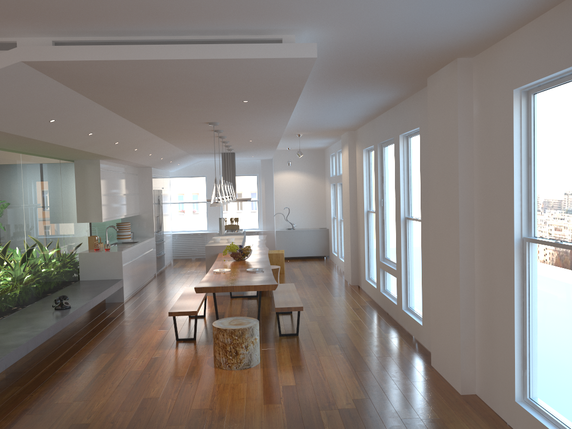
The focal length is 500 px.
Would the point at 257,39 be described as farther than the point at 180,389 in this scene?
No

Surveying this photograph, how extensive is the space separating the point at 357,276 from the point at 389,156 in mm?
2769

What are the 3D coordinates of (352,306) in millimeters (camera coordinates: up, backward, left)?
(-1331, -7178, -959)

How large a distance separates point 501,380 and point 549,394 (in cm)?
47

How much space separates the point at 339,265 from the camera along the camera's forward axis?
10772 millimetres

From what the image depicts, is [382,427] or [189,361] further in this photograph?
[189,361]

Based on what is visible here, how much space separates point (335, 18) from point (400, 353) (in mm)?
3482

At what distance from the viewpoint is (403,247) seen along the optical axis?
238 inches

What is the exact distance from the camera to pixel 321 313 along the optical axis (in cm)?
684

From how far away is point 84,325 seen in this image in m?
6.53

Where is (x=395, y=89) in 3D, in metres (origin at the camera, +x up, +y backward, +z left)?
(1.28, -5.06, -1.12)

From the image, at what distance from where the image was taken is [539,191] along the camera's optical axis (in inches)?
128

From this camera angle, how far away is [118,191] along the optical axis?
877cm

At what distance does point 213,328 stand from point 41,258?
305cm

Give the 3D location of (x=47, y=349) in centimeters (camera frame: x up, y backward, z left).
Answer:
(-151, -553, 266)

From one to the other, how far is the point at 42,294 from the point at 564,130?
244 inches

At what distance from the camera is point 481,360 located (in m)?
3.92

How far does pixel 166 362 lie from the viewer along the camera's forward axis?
5.00m

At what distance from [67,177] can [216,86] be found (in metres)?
4.56

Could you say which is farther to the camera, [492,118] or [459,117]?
[459,117]

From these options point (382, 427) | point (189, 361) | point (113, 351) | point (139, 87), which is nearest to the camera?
point (382, 427)

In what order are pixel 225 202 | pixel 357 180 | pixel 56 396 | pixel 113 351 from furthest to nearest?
pixel 357 180
pixel 225 202
pixel 113 351
pixel 56 396

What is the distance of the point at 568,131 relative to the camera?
9.60ft
